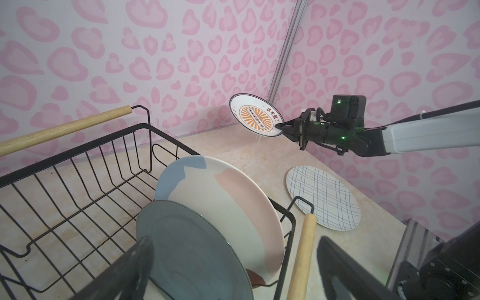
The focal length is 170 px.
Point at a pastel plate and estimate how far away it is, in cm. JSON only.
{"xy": [220, 192], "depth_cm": 26.6}
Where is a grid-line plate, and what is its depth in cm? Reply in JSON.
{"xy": [322, 197], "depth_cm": 57.9}
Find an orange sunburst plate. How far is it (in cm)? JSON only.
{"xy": [255, 119], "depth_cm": 55.3}
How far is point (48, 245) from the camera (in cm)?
33.4
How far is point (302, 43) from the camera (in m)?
0.76
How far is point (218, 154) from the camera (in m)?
0.65
